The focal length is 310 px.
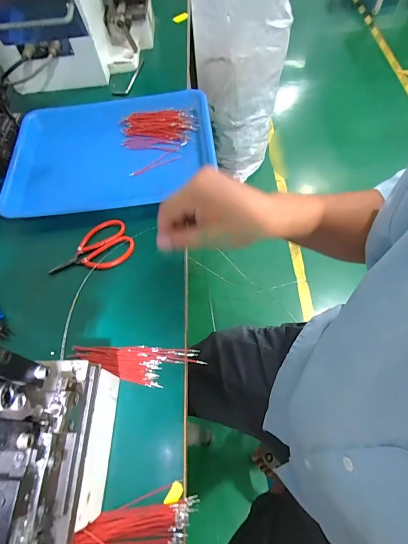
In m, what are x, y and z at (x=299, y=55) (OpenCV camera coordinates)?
(0.692, -1.569, 2.236)

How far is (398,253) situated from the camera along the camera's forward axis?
0.268 m

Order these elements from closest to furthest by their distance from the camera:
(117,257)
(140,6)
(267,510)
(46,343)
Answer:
(46,343) → (117,257) → (267,510) → (140,6)

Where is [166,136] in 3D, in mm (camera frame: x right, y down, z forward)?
(-64, -230, 524)

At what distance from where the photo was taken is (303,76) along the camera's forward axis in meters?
1.985

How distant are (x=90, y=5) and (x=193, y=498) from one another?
74.8cm

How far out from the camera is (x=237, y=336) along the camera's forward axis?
57.5cm

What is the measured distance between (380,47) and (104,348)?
2.287 metres

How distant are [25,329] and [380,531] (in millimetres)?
420

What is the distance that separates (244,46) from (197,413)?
107.0 cm

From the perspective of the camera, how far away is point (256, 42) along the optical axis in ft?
3.196

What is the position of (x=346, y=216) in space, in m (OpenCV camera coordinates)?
(0.157, -0.061, 0.341)

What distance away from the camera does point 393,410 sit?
9.83 inches

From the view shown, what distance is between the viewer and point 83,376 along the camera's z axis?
0.279 m

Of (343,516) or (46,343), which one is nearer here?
(343,516)

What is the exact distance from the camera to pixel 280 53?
104.4 cm

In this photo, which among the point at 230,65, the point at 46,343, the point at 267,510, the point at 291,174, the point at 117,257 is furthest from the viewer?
the point at 291,174

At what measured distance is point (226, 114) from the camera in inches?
49.09

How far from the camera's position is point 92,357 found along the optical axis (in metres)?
0.359

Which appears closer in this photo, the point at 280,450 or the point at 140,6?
the point at 280,450

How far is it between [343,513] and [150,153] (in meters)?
0.539

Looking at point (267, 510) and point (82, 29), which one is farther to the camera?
point (267, 510)

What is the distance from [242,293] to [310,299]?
9.89 inches
